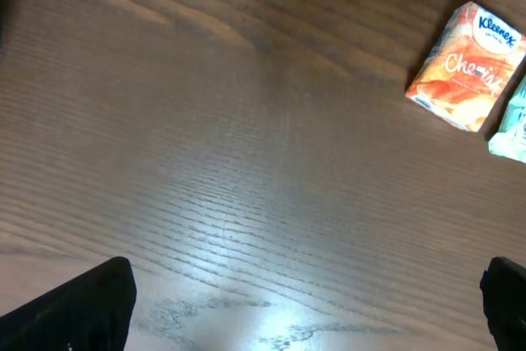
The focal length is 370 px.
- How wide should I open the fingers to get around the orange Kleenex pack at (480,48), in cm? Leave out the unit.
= 5.3
